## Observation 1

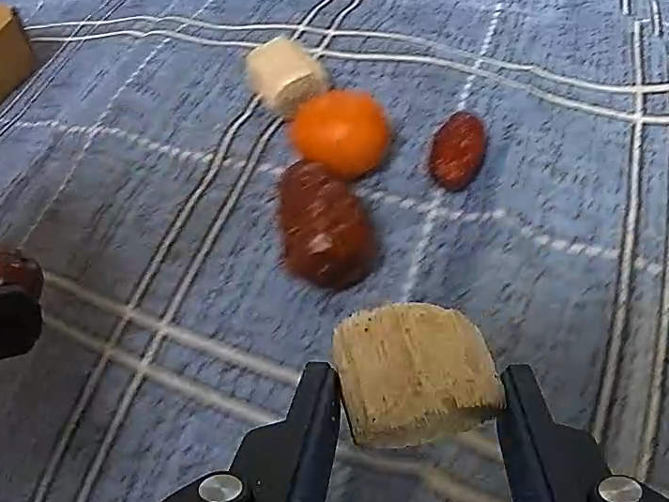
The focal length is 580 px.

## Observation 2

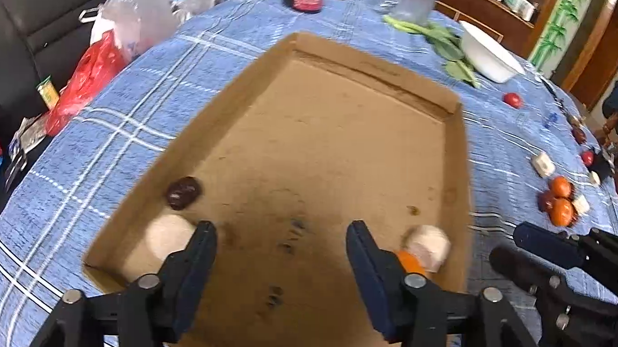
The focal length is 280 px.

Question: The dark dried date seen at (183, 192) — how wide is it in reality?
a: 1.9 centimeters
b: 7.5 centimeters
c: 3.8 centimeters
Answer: a

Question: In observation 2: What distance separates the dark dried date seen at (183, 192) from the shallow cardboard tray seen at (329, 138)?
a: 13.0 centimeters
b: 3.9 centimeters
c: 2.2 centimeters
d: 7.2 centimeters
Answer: a

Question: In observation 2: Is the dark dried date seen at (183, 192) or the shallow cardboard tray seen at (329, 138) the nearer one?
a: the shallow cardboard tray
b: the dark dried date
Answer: b

